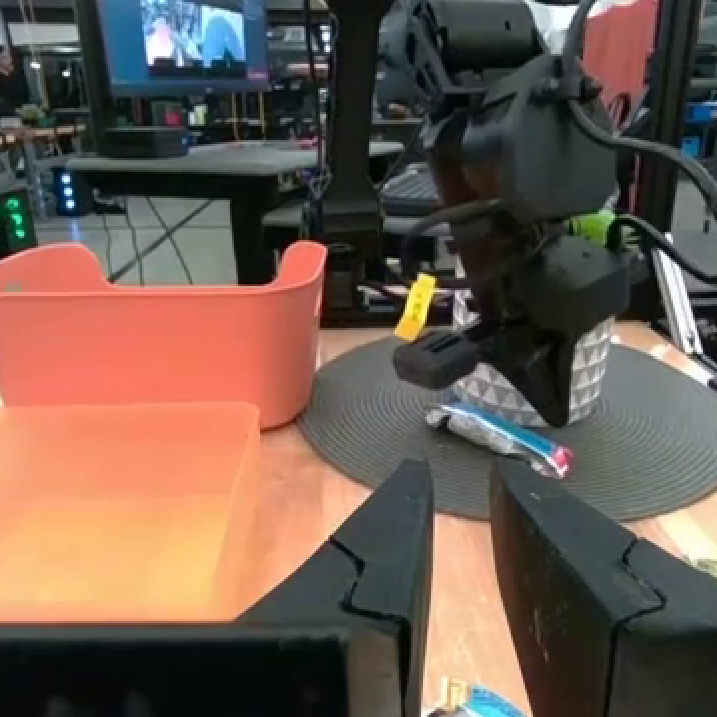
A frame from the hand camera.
> Along the line the hand is pointing, how far ahead of the fingertips does the light orange bin at (85, 339) lie? Reply in plain English.
About 347 mm.
> In the left-right direction, how far is the light orange bin at (85, 339) from the fingers? Reply in plain English.
Roughly 236 mm left for the light orange bin at (85, 339).
